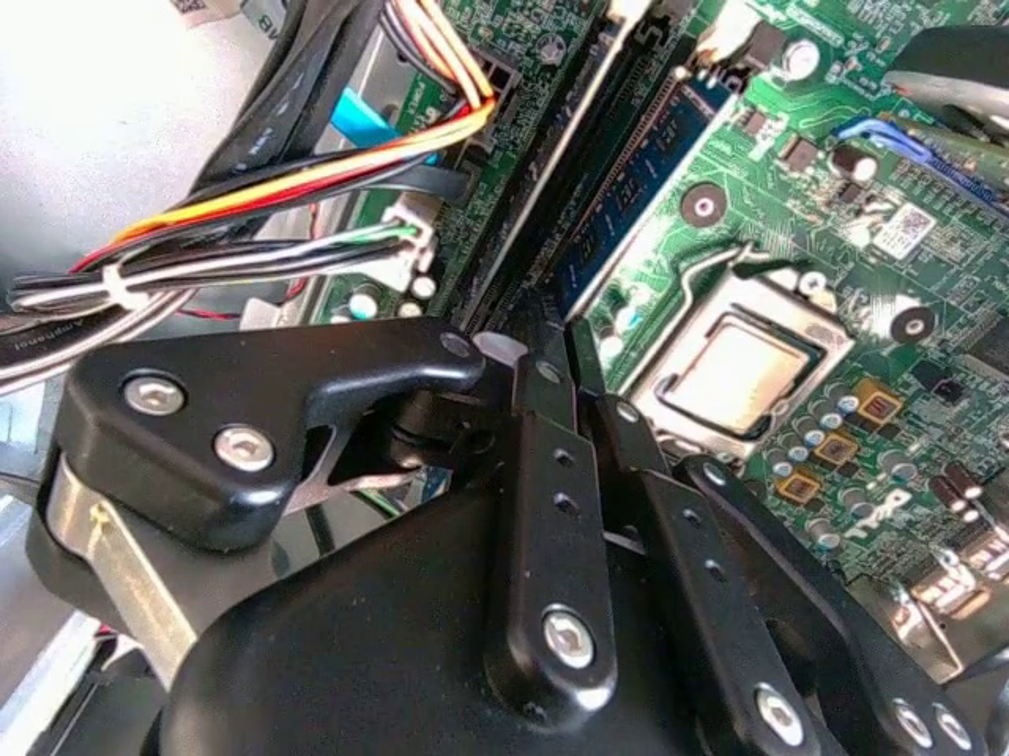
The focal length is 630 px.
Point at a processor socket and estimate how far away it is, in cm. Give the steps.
Pixel: (719, 381)
Opposite edges: (667, 436), (799, 297)
Span in pixels = √((799 − 667)² + (436 − 297)²) = 192 px
Real span ≈ 5.7 cm
Depth = focal length × real span ÷ span in pixels = 630 × 5.7 ÷ 192 = 18.7 cm
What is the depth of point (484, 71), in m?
0.127
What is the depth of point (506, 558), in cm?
7.3
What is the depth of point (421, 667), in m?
0.062
